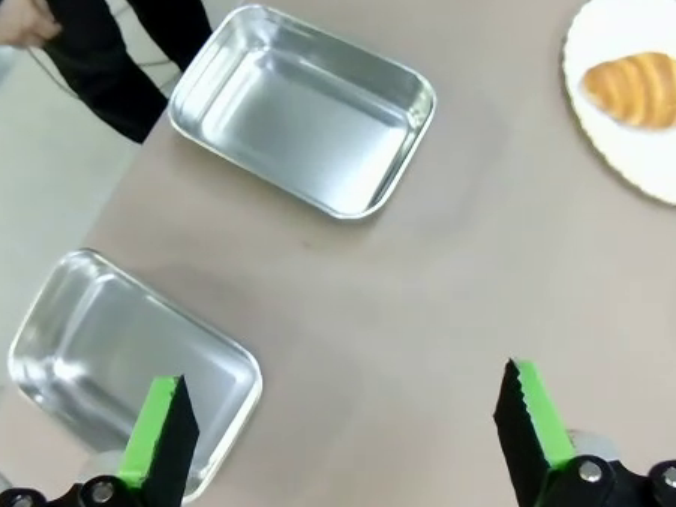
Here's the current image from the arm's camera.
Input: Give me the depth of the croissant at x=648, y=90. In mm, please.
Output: 395 mm.
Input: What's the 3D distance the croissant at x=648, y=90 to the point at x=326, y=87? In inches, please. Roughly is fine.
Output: 11 in.
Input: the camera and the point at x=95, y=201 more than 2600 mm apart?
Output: No.
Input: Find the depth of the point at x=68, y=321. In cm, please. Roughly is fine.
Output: 41 cm.
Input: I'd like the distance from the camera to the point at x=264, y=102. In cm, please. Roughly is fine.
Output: 45 cm.
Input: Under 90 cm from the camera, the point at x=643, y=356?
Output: Yes.
